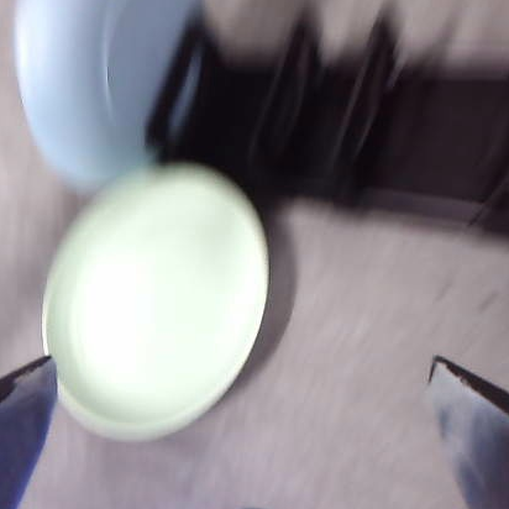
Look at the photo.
<question>By how much, and which way, is the green plate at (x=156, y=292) off to the side of the gripper? In mm, please. Roughly is fine.</question>
<answer>70mm left</answer>
<question>Is the green plate still farther away than 100mm along the line the tool tip is pointing?</question>
<answer>yes</answer>
